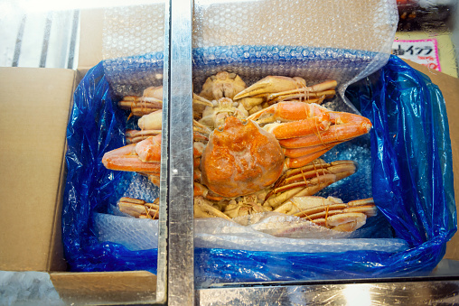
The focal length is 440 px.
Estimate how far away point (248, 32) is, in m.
0.741
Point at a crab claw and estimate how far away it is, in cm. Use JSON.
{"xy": [309, 129], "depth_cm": 68.6}
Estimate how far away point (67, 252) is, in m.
0.647
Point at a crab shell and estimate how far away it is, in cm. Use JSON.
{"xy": [240, 159], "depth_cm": 65.8}
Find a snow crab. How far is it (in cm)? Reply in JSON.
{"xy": [252, 143], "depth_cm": 65.8}
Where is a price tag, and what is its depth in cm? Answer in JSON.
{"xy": [418, 51], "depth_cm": 85.2}
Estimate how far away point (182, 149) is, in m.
0.512
